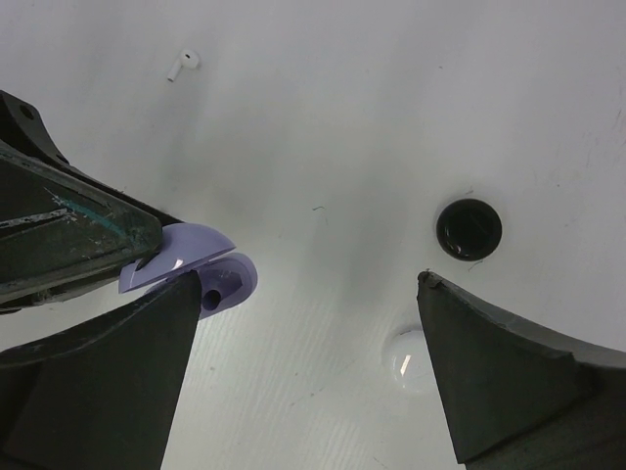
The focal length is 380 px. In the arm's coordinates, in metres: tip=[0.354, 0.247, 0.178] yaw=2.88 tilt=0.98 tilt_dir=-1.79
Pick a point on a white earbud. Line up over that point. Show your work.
White earbud: pixel (188, 59)
Spot straight below the gripper: (321, 274)
Offset right in the picture ≈ -0.112 m
Offset up in the picture ≈ 0.181 m
Picture right, in the arm's axes = (cos(yaw), sin(yaw)) = (cos(2.88), sin(2.88)) = (-0.966, 0.259)
Picture up, in the arm's axes = (-sin(yaw), cos(yaw)) = (-0.259, -0.966)
Move = offset right × picture right + offset up × picture up = -0.112 × (-0.966, 0.259) + 0.181 × (-0.259, -0.966) = (0.061, -0.204) m
New position = tip + move = (0.354, 0.247) + (0.061, -0.204) = (0.415, 0.043) m
Distance to move = √(0.061² + (-0.204)²) = 0.213 m
Lined up to begin with (within 0.02 m)? 0.213 ≥ 0.02, so no
